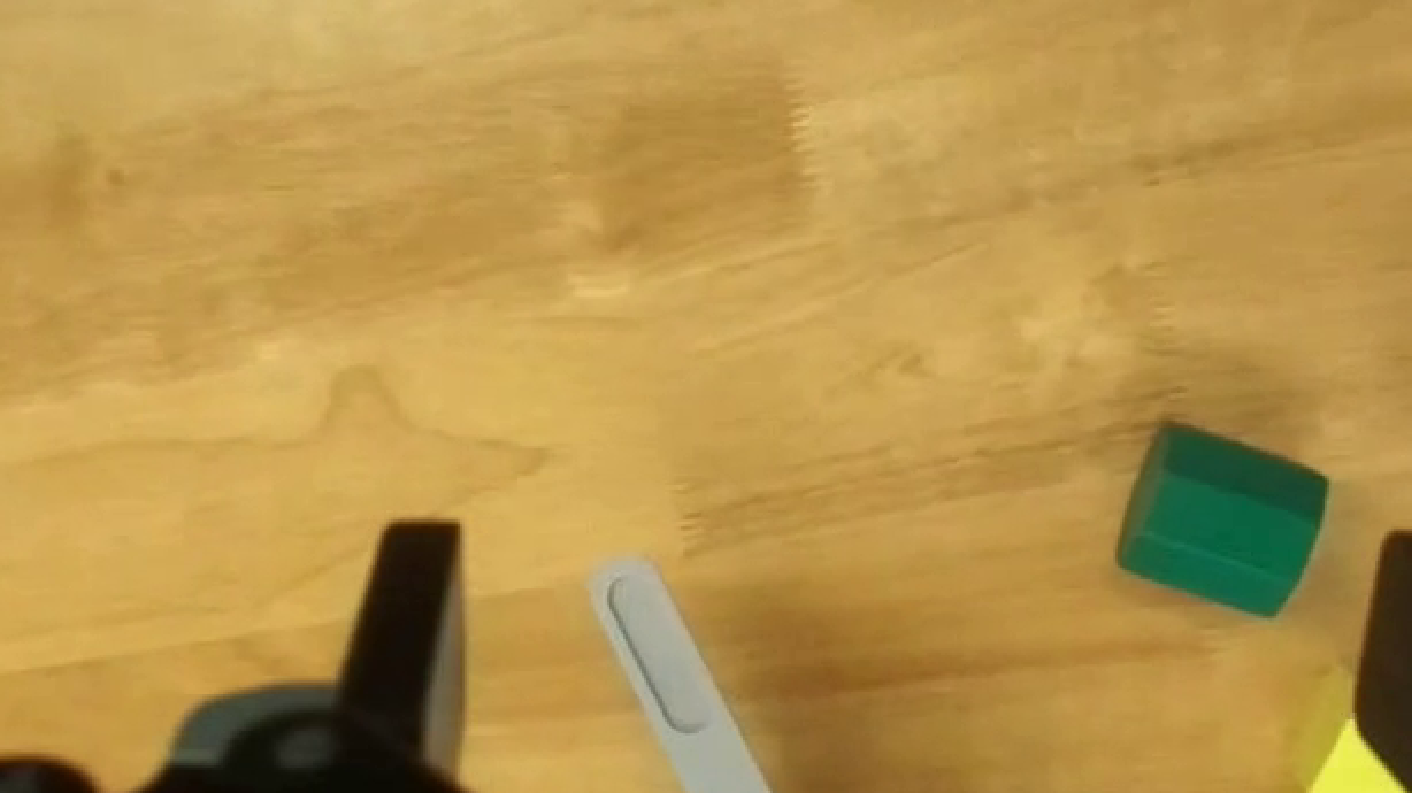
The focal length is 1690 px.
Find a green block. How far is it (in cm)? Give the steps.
Location: (1226, 504)
Edge pixels: (1135, 491), (1312, 550)
Apparent size = √((1312 − 1135)² + (550 − 491)²) = 187 px
Real size ≈ 4.1 cm
Depth = focal length × real size ÷ apparent size = 1690 × 4.1 ÷ 187 = 37.1 cm
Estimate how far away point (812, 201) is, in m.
0.445
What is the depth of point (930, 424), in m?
0.443
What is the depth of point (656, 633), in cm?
40.9
